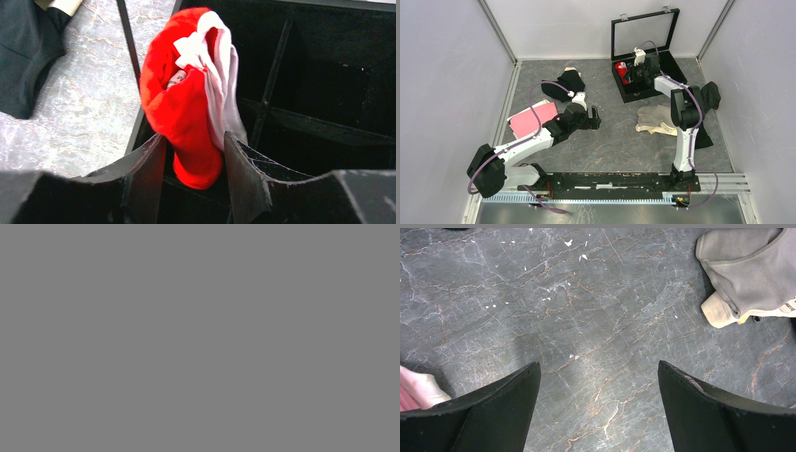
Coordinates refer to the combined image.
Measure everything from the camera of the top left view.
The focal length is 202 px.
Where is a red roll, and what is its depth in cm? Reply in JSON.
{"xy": [187, 103], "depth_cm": 11.5}
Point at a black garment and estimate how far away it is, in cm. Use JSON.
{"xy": [23, 55], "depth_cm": 25.8}
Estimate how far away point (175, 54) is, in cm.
12.9
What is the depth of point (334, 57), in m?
0.188
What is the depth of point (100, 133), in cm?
25.0
